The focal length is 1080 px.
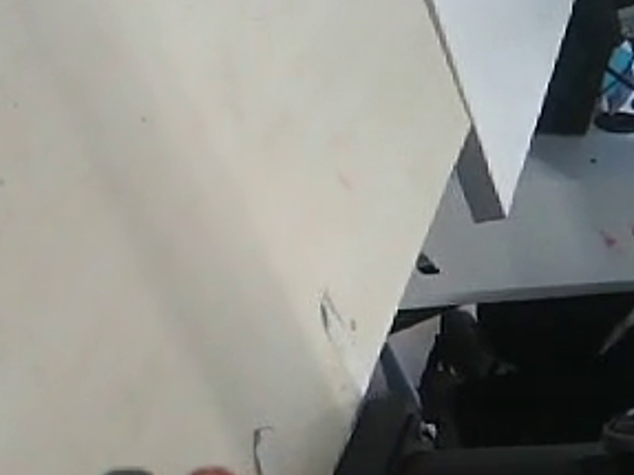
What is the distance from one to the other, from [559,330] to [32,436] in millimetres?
1769

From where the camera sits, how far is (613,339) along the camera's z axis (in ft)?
6.451

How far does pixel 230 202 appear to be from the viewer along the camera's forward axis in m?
0.470

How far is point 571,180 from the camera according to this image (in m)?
1.738

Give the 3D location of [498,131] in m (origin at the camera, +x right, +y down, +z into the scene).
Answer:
(0.138, -0.082, 0.878)

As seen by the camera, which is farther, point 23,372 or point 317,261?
point 317,261

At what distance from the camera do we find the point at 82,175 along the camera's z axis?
37.5cm

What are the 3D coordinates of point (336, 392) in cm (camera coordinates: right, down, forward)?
(0.9, 7.5, 53.3)

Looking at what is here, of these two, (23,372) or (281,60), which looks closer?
(23,372)

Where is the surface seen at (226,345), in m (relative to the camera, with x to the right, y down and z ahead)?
(-0.037, 0.044, 0.444)

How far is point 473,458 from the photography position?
1.657 feet

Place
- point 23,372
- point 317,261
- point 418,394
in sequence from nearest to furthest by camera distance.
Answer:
point 23,372
point 317,261
point 418,394

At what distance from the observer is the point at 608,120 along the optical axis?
1.723 meters

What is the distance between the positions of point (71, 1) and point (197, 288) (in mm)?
122

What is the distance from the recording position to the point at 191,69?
460 millimetres

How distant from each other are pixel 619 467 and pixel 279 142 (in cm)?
20.6

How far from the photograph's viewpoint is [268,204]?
502 millimetres

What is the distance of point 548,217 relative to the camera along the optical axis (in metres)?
1.766

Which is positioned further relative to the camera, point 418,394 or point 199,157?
point 418,394

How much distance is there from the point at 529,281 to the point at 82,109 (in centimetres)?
150.2

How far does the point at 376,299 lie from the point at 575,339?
147.1cm

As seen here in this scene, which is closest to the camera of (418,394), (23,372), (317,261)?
(23,372)

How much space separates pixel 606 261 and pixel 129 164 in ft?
4.733
